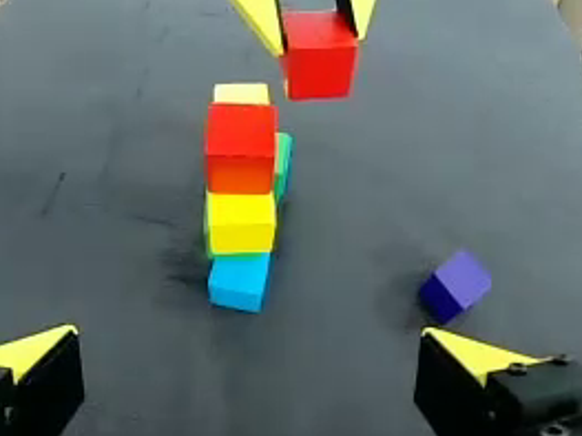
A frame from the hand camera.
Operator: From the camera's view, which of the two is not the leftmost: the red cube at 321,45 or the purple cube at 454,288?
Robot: the purple cube
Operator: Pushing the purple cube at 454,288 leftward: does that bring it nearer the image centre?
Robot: yes
